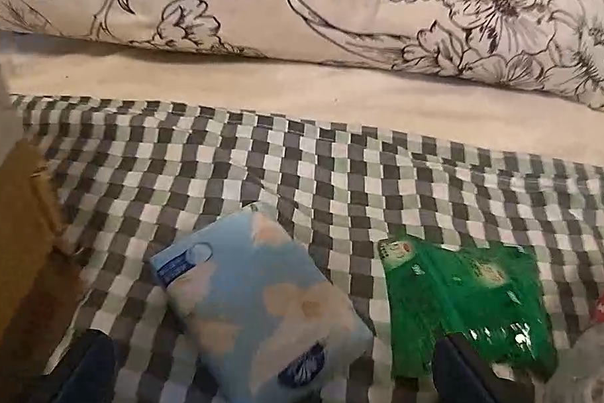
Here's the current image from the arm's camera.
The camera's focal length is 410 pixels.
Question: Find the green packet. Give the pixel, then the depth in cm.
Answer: (463, 297), 14.6 cm

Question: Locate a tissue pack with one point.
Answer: (258, 307)

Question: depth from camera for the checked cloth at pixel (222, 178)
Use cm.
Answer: 20.4

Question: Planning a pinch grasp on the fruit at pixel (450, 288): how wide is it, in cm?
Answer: No fruit in view

